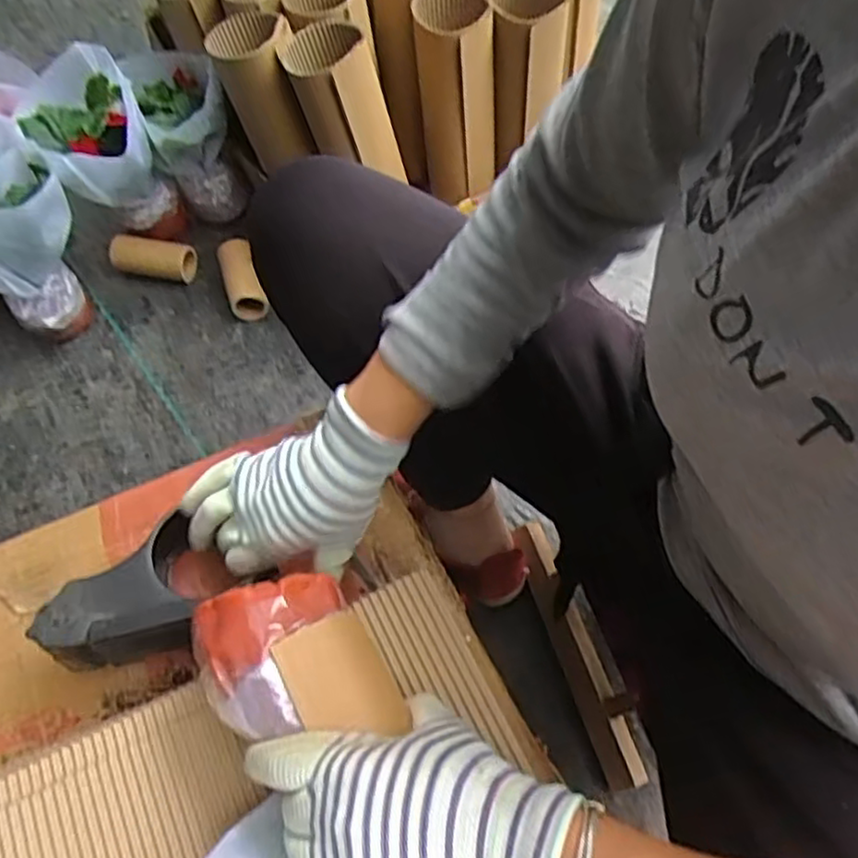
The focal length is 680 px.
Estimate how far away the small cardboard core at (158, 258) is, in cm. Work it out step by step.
Opposite edges: (108, 251), (197, 266)
Real size: about 12.9 cm
Size in the image = sqrt((197 - 108)^2 + (266 - 251)^2) = 90 px
Depth = focal length * real size / size in the image = 680 * 12.9 / 90 = 97.5 cm
